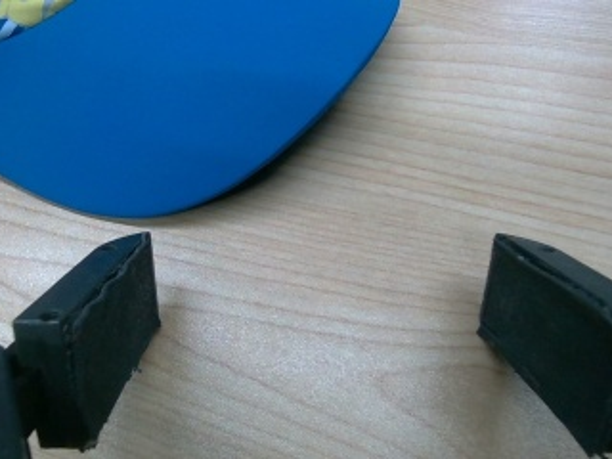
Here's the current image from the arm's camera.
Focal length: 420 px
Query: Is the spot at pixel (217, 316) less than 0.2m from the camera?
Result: Yep.
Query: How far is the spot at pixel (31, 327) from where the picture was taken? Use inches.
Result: Around 2.1in.
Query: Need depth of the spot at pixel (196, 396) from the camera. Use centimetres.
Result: Around 9.4cm.
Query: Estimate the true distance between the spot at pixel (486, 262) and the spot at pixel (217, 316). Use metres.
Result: Around 0.072m.
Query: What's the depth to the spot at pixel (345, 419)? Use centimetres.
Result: Around 9.4cm.
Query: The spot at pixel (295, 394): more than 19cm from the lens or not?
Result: Nope.
